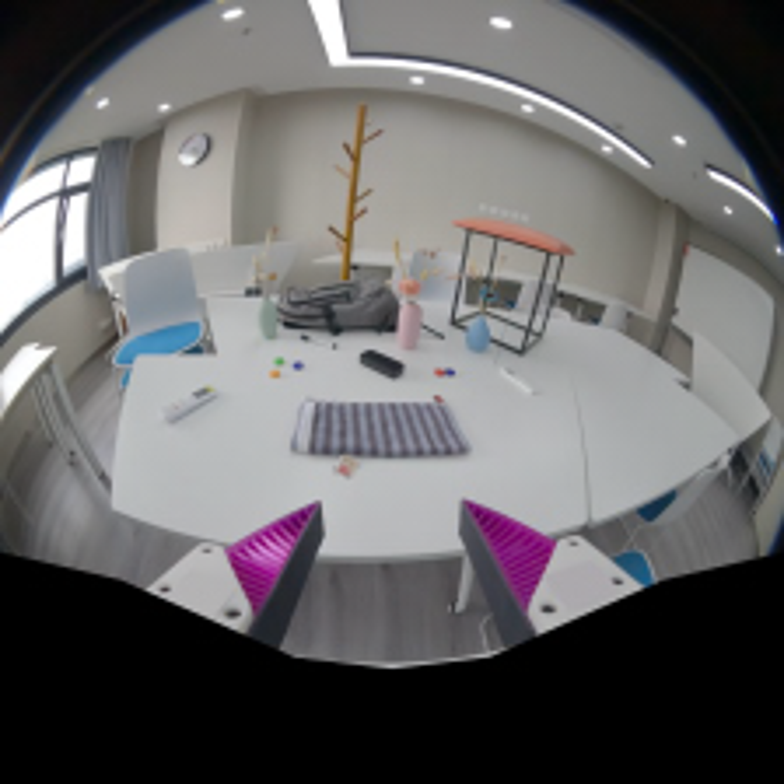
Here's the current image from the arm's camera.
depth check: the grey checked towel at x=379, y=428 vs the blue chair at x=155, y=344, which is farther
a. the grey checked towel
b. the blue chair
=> b. the blue chair
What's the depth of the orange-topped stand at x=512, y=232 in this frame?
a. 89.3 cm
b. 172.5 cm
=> a. 89.3 cm
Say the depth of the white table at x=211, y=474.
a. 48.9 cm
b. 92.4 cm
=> a. 48.9 cm
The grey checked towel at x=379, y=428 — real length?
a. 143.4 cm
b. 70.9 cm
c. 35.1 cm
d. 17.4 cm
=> c. 35.1 cm
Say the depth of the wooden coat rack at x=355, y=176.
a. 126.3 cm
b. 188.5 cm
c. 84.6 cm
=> a. 126.3 cm
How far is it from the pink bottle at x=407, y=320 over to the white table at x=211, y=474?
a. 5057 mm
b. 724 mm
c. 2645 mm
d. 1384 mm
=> b. 724 mm
